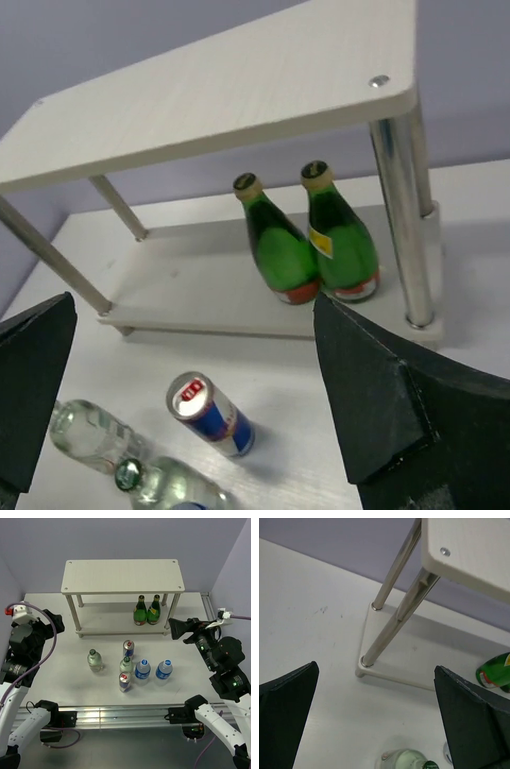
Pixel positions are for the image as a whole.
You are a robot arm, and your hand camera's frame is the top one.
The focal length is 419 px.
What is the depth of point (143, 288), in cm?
67.0
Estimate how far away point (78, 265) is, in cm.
91.8
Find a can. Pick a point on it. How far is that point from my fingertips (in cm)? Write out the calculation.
Where the fingertips would meet: pixel (192, 304), depth ~ 14.9 cm
Can: pixel (209, 414), depth ~ 41.9 cm
Forward = object depth - fingertip depth = 41.9 - 14.9 = 27.0 cm
Right of the fingertips ~ 0.8 cm
Down from the fingertips ~ 14.4 cm
Distance = sqrt(forward**2 + right**2 + down**2) = sqrt(27.0**2 + 0.8**2 + 14.4**2) = 30.6 cm
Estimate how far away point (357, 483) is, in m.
0.104
